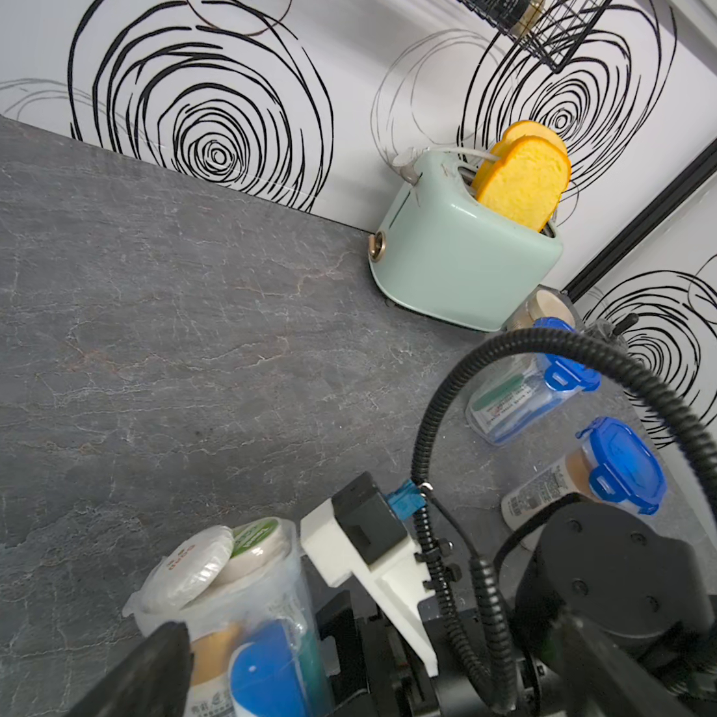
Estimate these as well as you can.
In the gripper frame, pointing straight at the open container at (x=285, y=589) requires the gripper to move down.
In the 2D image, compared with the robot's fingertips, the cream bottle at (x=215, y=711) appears lower.
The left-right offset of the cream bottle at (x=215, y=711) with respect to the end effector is 0.067 metres left.
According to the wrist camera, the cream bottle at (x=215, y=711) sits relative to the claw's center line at 0.112 metres down.
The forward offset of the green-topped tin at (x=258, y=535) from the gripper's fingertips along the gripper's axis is 0.095 metres.
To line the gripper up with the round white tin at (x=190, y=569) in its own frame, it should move 0.078 metres left and 0.061 metres down.
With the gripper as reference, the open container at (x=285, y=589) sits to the left.
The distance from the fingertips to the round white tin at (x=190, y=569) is 0.122 metres.
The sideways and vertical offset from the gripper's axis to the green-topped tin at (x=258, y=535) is 0.054 metres left and 0.064 metres down.
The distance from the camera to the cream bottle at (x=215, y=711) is 0.187 metres.
